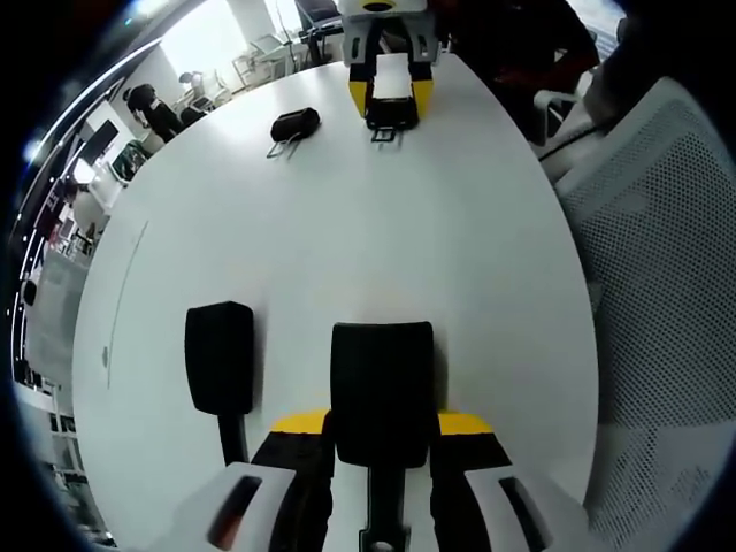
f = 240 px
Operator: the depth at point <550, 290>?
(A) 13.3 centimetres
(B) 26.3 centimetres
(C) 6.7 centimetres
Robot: A
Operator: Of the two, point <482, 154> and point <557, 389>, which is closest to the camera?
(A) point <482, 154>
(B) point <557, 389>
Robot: B
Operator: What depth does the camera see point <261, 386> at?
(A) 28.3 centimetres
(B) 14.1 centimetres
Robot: B
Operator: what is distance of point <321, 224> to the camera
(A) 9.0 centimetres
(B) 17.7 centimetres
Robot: B
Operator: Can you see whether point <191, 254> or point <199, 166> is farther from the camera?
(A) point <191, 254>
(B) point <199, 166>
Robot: B
